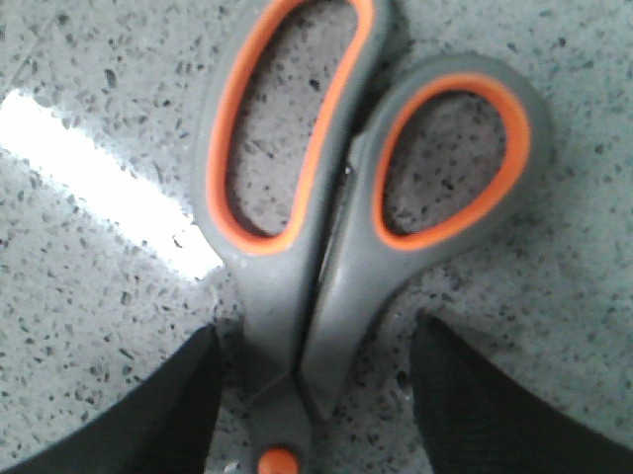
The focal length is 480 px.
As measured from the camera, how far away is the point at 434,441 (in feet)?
0.328

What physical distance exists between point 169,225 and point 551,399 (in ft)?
0.359

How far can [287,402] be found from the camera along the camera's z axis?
121 millimetres

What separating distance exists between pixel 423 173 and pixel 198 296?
0.216 feet

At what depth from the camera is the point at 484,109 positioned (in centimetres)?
12.0

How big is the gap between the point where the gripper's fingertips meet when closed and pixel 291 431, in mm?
22

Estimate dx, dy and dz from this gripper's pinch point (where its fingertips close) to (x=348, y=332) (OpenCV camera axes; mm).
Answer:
(6, -6, 0)

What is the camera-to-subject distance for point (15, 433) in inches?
5.06

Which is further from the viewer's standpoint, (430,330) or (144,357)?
(144,357)

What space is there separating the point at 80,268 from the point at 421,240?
8.6 centimetres

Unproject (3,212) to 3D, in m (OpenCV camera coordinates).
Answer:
(-0.080, -0.004, 0.123)

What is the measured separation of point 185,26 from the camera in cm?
11.9

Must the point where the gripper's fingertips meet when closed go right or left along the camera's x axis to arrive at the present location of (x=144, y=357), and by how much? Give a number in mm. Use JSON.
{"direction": "left", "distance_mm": 46}

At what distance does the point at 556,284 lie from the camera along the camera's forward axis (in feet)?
0.413

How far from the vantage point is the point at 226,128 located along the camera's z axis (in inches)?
4.59

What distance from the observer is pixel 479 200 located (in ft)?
0.385

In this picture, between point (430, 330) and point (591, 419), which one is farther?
point (591, 419)

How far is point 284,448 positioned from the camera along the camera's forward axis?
123 millimetres

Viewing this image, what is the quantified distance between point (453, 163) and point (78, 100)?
9.4cm

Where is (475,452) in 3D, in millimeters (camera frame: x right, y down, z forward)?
(24, 36, 77)

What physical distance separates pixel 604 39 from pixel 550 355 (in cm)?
8.1

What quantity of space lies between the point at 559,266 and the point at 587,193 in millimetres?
20

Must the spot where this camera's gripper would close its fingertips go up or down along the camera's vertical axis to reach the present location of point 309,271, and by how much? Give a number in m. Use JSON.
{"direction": "up", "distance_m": 0.021}

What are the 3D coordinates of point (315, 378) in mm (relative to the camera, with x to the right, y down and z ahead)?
(-1, 37, 119)
